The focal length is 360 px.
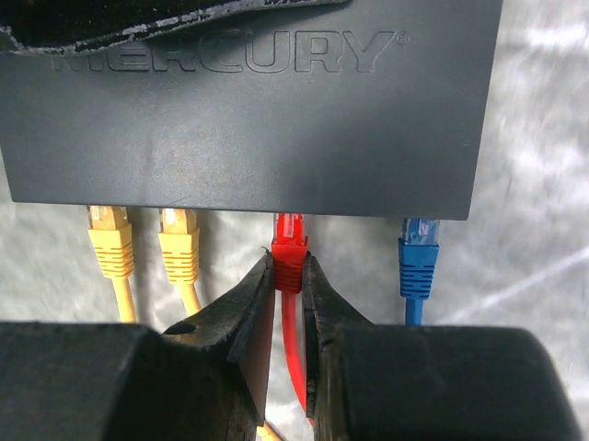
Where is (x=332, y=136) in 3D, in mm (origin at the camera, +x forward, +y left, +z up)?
(110, -9, 25)

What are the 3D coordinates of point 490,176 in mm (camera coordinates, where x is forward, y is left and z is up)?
(136, -71, 16)

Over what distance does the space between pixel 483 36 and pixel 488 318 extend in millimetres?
112

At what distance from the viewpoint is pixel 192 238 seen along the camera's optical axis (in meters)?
0.138

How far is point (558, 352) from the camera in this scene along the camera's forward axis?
6.11 inches

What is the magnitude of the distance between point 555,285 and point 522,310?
0.054 ft

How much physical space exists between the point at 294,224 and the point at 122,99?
70mm

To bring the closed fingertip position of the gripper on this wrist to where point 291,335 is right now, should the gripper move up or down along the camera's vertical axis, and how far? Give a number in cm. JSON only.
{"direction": "down", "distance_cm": 3.1}

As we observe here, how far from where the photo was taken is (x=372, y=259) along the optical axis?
0.150 meters

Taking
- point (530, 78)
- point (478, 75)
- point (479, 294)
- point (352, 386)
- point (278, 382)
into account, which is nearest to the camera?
point (352, 386)

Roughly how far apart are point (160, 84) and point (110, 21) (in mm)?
29

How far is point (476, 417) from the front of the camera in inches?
1.14

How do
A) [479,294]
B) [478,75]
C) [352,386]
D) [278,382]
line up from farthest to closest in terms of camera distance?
[278,382]
[479,294]
[478,75]
[352,386]

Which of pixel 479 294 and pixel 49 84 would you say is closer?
pixel 49 84

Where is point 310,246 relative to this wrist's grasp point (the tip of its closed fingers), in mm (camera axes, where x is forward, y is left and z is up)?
(1, -9, 7)

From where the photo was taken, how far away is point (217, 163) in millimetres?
114

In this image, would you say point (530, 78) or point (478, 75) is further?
point (530, 78)

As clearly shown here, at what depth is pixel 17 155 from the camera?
0.379ft

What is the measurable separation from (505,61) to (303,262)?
10.0 centimetres

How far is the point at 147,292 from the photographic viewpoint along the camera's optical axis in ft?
0.539

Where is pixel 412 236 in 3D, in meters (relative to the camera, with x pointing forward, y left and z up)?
(0.127, -0.039, -0.006)

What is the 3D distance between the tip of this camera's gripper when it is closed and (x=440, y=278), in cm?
6.3

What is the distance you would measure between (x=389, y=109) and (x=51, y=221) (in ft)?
0.491

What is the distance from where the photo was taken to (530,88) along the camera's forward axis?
12.6 cm

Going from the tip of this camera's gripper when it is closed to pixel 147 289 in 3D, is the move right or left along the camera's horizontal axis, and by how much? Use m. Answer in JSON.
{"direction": "left", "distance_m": 0.064}

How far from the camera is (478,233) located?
143 millimetres

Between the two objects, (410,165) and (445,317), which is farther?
(445,317)
